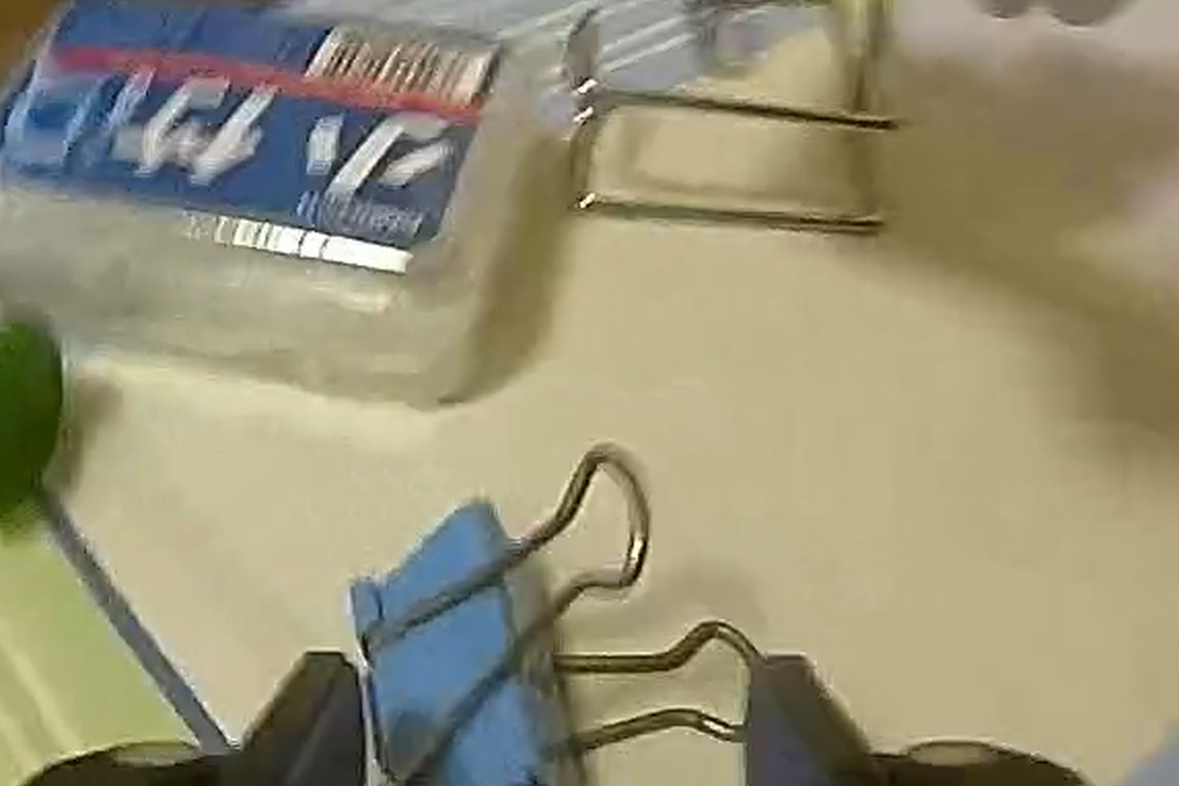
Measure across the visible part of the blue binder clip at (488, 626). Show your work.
Actual span ≈ 3.6 cm
Edges: (429, 535), (585, 777)
Apparent span = √((585 - 429)² + (777 - 535)²) = 288 px
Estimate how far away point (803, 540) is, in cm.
21.3
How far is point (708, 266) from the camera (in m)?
0.251
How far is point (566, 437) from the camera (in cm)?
22.5
